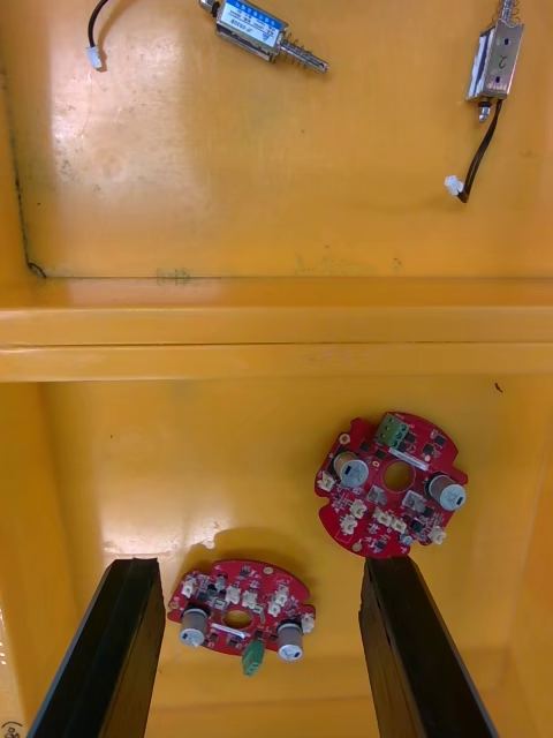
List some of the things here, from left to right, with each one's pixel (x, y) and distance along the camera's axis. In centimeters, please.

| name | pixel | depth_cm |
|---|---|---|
| red circuit board | [273, 597] | 28.2 |
| red circuit board | [371, 519] | 26.8 |

